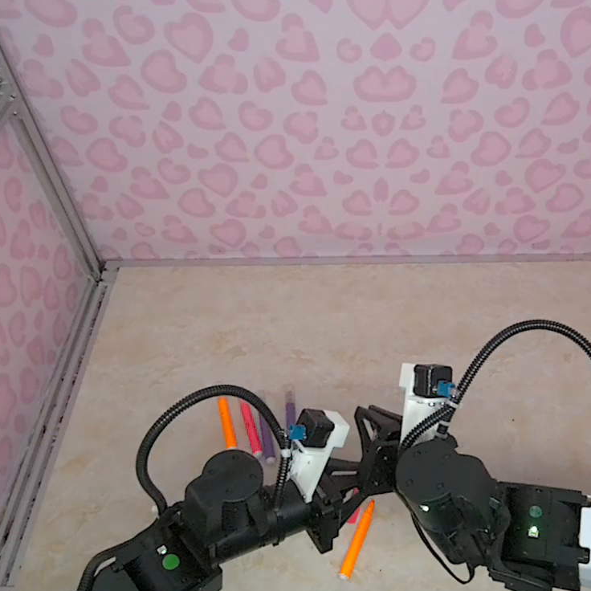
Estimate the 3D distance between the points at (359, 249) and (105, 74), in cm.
56.1
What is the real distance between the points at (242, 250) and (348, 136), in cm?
34.8
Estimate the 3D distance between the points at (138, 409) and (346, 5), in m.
0.728
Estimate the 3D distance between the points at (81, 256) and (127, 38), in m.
0.471
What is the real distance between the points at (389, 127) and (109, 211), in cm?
56.5
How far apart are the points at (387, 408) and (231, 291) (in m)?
0.403
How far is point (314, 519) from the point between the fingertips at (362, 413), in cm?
13.0
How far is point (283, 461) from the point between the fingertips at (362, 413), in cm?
13.4
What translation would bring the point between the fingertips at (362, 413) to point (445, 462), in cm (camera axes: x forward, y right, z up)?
-19.5, 6.5, -0.8
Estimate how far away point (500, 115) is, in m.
1.025
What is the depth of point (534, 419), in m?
1.000
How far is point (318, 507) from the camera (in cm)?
61.2
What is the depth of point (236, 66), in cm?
96.0
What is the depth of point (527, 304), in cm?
116.7
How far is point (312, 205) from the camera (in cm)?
116.3
